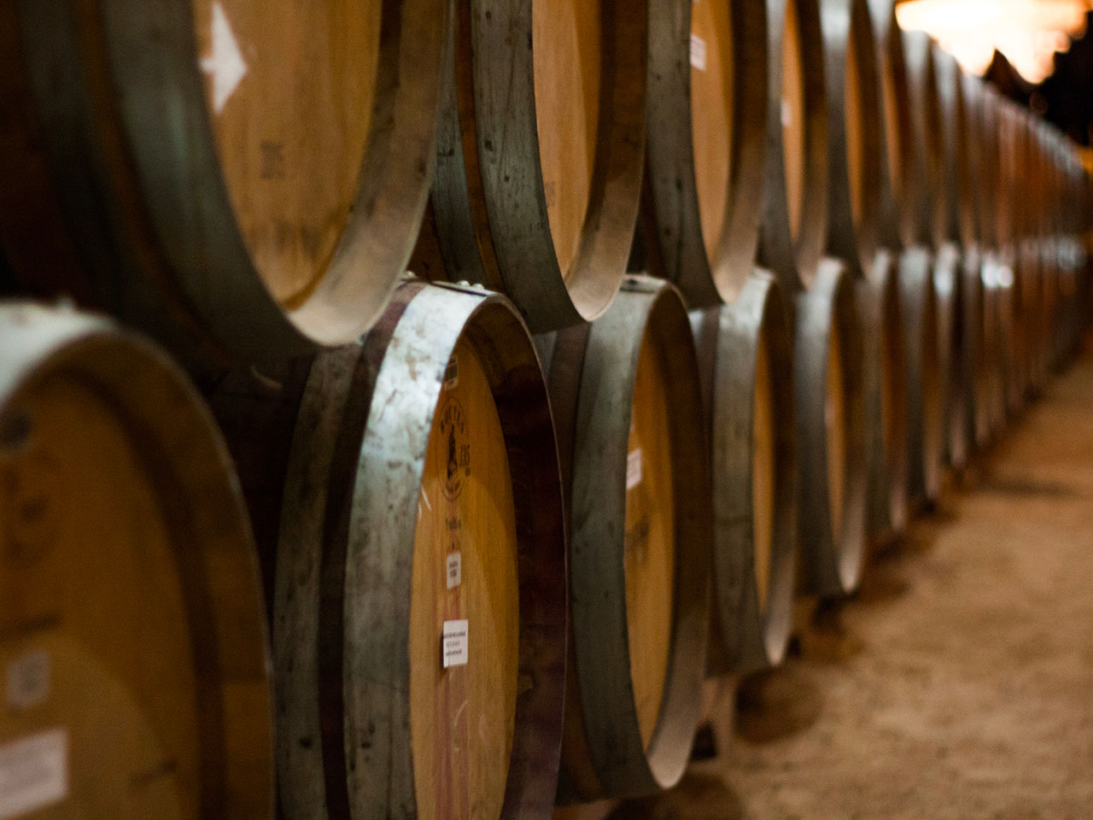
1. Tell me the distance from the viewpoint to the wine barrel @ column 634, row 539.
I'd estimate 2070 mm.
